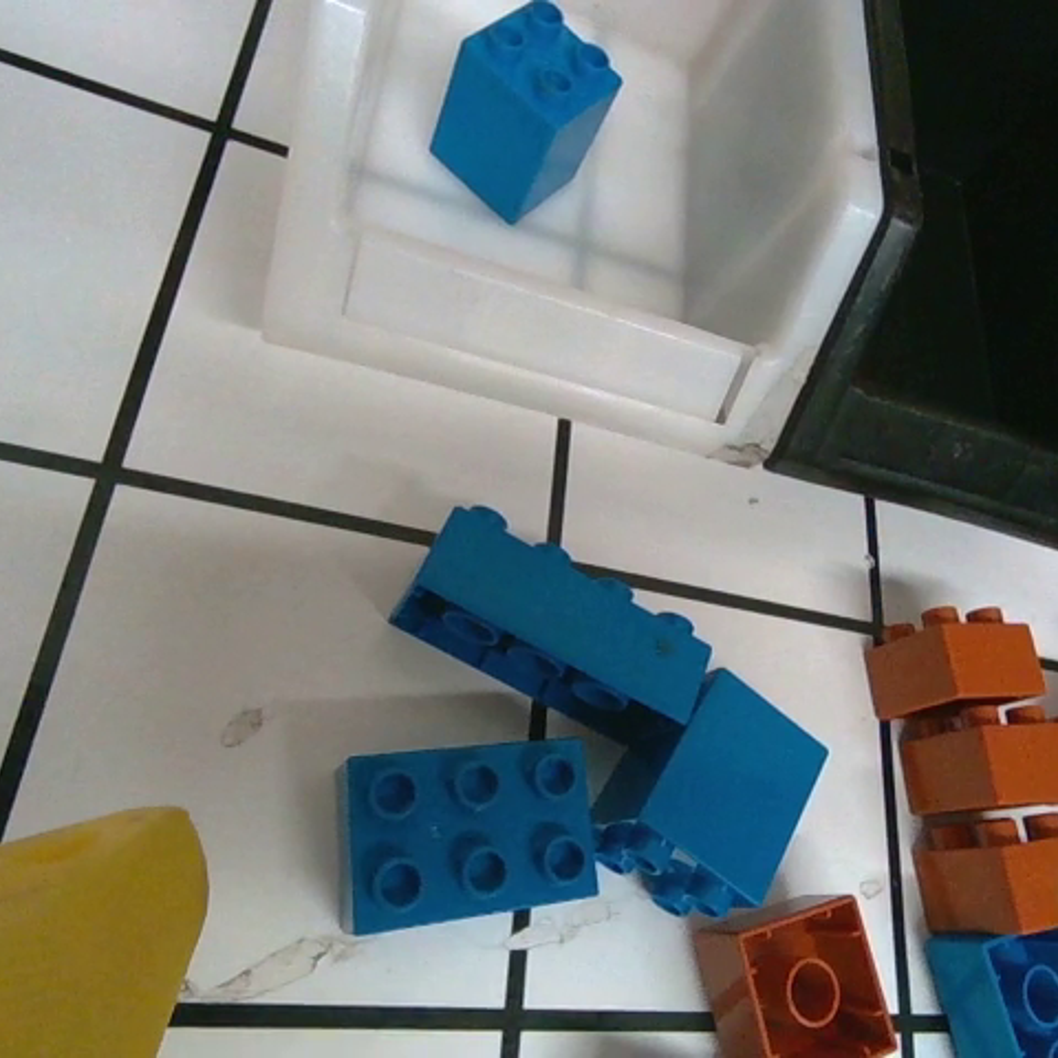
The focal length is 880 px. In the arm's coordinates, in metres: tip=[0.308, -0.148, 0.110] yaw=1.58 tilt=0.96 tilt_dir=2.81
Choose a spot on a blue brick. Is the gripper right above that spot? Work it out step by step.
Blue brick: at (468, 832)
Where the gripper would land: (440, 883)
Error right in the picture ≈ 0.004 m
Error up in the picture ≈ 0.009 m
Picture right, in the arm's axes = (cos(yaw), sin(yaw)) = (cos(1.58), sin(1.58)) = (-0.009, 1.000)
Picture up, in the arm's axes = (-sin(yaw), cos(yaw)) = (-1.000, -0.009)
Move = error right × picture right + error up × picture up = 0.004 × (-0.009, 1.000) + 0.009 × (-1.000, -0.009) = (-0.009, 0.004) m
Goal = tip + move = (0.308, -0.148) + (-0.009, 0.004) = (0.299, -0.144) m
Distance to move = √((-0.009)² + 0.004²) = 0.010 m
Lined up (within 0.02 m)? 0.010 < 0.02, so yes
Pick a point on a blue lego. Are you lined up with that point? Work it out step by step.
Blue lego: at (530, 93)
Where the gripper would land: (440, 883)
Error right in the picture ≈ 0.001 m
Error up in the picture ≈ 0.182 m
Picture right, in the arm's axes = (cos(yaw), sin(yaw)) = (cos(1.58), sin(1.58)) = (-0.009, 1.000)
Picture up, in the arm's axes = (-sin(yaw), cos(yaw)) = (-1.000, -0.009)
Move = error right × picture right + error up × picture up = 0.001 × (-0.009, 1.000) + 0.182 × (-1.000, -0.009) = (-0.182, -0.001) m
Goal = tip + move = (0.308, -0.148) + (-0.182, -0.001) = (0.126, -0.149) m
Distance to move = √((-0.182)² + (-0.001)²) = 0.182 m
Lined up (within 0.02 m)? 0.182 ≥ 0.02, so no
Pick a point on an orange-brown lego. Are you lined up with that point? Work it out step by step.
Orange-brown lego: at (790, 979)
Where the gripper would land: (440, 883)
Error right in the picture ≈ 0.075 m
Error up in the picture ≈ -0.018 m
Picture right, in the arm's axes = (cos(yaw), sin(yaw)) = (cos(1.58), sin(1.58)) = (-0.009, 1.000)
Picture up, in the arm's axes = (-sin(yaw), cos(yaw)) = (-1.000, -0.009)
Move = error right × picture right + error up × picture up = 0.075 × (-0.009, 1.000) + (-0.018) × (-1.000, -0.009) = (0.017, 0.075) m
Goal = tip + move = (0.308, -0.148) + (0.017, 0.075) = (0.325, -0.073) m
Distance to move = √(0.017² + 0.075²) = 0.077 m
Lined up (within 0.02 m)? 0.077 ≥ 0.02, so no
